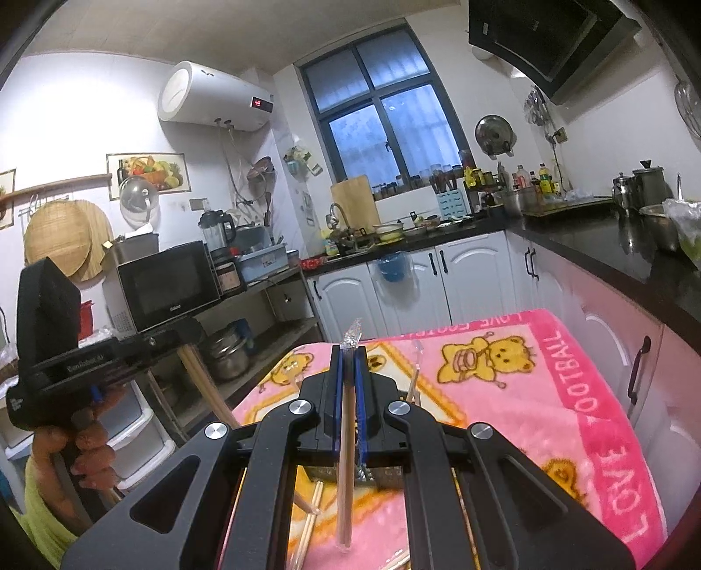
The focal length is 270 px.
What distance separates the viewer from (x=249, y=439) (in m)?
0.067

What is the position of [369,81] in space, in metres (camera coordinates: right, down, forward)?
(0.185, -1.792, 1.825)

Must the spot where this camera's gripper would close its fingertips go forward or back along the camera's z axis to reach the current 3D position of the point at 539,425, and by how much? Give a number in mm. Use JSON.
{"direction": "forward", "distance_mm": 144}

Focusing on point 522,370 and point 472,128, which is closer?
point 522,370

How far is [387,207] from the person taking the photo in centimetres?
197.1

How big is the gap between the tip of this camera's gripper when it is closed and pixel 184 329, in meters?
0.120

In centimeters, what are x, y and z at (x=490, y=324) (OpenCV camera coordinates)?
(36.8, 9.4, 62.5)

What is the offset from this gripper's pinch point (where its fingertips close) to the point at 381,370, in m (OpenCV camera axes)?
(0.078, 0.155, 0.473)

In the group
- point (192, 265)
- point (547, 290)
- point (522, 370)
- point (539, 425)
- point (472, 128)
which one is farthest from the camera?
point (472, 128)

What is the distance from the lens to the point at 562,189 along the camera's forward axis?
1092 mm

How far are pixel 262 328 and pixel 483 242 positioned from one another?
1506 millimetres

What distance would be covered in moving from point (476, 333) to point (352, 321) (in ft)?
3.791

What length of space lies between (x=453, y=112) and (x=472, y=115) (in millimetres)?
165

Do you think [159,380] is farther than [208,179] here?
No

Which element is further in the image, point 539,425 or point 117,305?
point 117,305

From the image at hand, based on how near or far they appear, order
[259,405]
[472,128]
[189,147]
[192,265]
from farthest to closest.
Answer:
[472,128], [189,147], [192,265], [259,405]

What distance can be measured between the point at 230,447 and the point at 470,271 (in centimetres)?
148.4

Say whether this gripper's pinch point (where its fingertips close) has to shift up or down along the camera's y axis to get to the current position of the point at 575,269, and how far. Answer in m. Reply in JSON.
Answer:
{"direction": "up", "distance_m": 0.081}

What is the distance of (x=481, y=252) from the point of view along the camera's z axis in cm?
130.9

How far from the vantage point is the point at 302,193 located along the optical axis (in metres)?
2.077

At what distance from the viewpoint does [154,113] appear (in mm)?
1108

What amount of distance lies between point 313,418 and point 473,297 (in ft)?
4.930

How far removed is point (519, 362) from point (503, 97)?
6.516ft

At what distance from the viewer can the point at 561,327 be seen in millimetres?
470

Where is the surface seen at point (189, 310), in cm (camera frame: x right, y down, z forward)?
(-61.5, 8.6, 91.2)

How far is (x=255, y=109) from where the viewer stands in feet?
5.021

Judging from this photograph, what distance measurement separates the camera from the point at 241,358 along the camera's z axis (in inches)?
45.14
